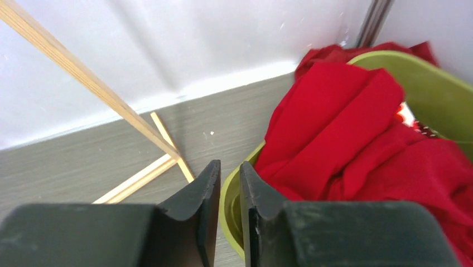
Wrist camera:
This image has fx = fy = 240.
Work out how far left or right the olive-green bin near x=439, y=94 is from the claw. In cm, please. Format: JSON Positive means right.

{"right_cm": 31.8}

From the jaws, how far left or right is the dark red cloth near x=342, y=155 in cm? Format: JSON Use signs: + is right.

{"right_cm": 13.7}

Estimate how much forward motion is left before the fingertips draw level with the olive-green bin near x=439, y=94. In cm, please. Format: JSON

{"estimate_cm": 20.1}

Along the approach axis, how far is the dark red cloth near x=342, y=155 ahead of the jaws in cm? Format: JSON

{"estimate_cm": 9.0}

